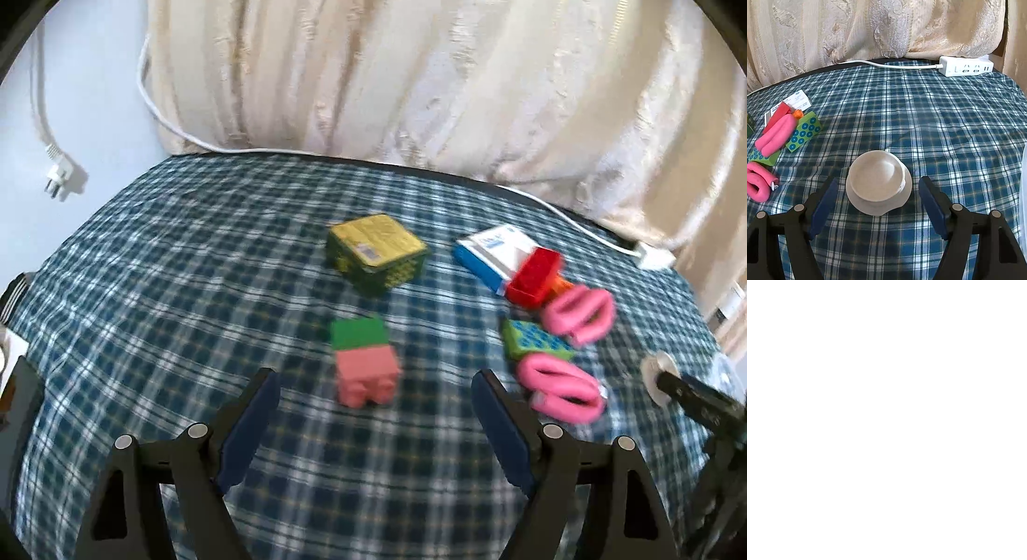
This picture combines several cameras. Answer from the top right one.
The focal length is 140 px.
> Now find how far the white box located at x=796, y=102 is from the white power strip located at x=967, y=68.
Around 38.6 centimetres, point to point.
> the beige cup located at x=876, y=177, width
Somewhere near 4.4 centimetres.
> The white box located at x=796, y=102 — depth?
I'd say 23.8 centimetres.
